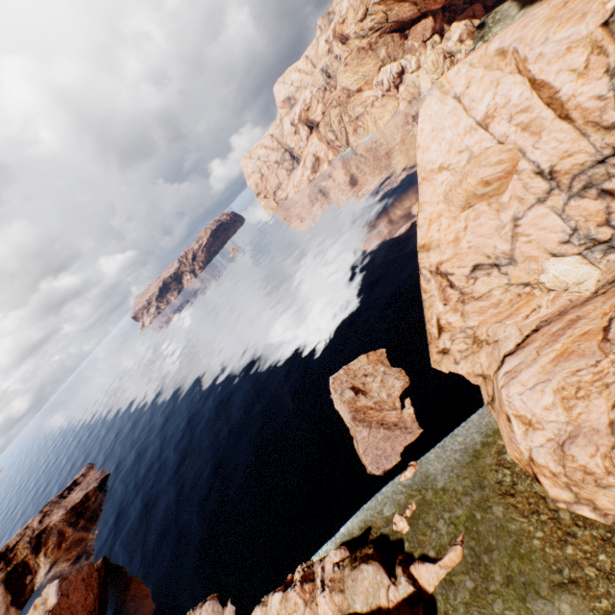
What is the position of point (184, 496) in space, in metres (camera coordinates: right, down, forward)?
(-18.70, 28.59, 46.56)

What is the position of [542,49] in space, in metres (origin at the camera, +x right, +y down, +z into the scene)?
(13.13, -14.42, 17.19)

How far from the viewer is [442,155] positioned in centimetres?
2664

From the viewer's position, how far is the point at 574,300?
67.9ft

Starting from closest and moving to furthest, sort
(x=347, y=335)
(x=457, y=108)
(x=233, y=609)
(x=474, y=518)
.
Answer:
(x=474, y=518) → (x=457, y=108) → (x=233, y=609) → (x=347, y=335)

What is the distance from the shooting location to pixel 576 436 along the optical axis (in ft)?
50.8

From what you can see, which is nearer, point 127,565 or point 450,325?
point 450,325

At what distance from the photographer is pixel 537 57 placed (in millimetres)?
17516

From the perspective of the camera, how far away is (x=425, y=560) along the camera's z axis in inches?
773

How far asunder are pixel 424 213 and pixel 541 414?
20020 millimetres

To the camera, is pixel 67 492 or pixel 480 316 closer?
pixel 480 316

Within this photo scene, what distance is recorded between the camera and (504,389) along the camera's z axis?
20.2 m

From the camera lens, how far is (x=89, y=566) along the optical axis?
42969 millimetres

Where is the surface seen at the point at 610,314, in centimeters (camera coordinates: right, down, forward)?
(1690, 40, 1714)

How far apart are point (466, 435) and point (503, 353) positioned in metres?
7.27

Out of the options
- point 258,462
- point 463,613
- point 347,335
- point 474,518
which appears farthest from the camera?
point 347,335

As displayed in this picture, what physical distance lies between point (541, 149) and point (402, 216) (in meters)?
37.6

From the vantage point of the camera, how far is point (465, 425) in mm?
25406

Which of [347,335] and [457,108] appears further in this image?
[347,335]

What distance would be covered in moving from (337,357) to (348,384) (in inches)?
286

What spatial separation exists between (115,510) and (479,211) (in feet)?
253

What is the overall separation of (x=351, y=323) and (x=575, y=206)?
1163 inches

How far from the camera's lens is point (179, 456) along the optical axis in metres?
55.6
